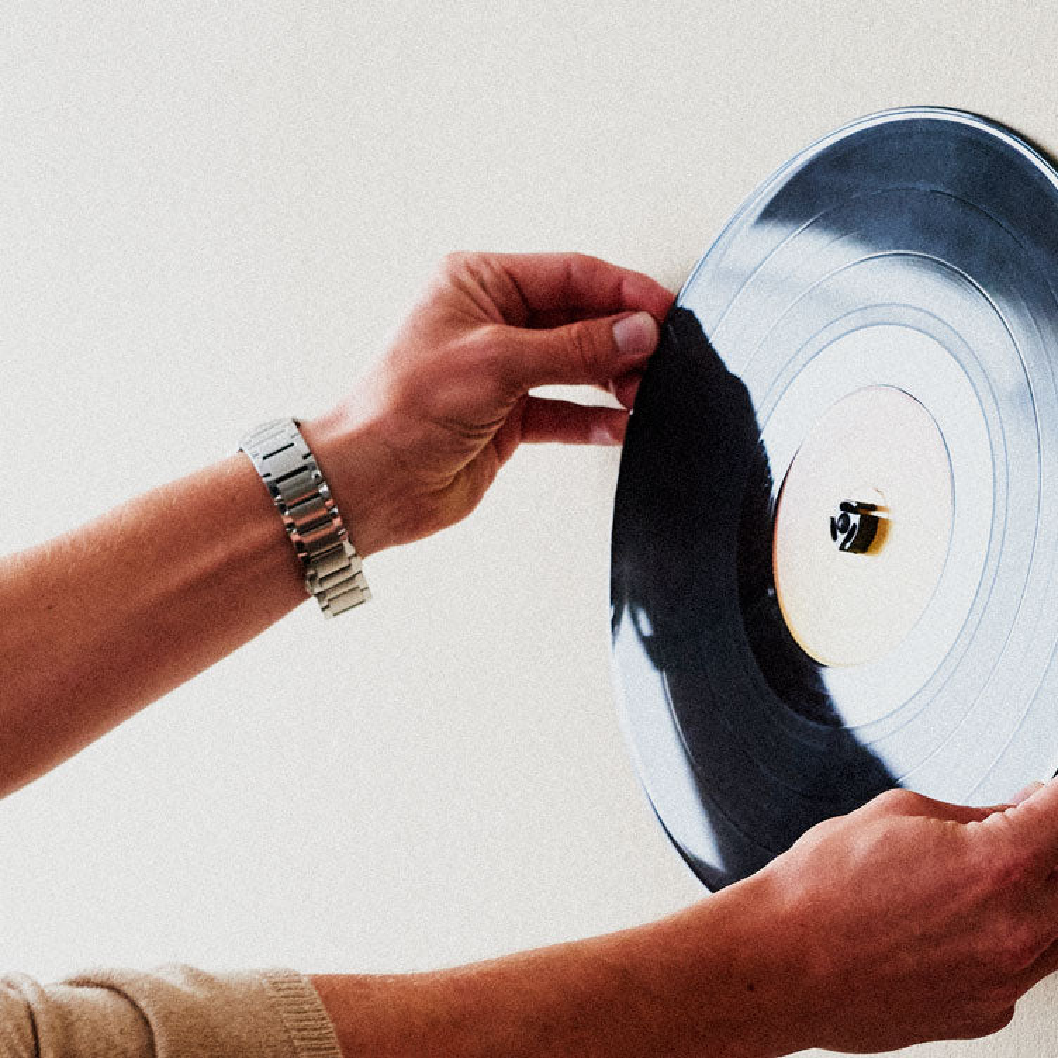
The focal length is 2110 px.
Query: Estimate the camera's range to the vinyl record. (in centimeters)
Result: 78.0 cm
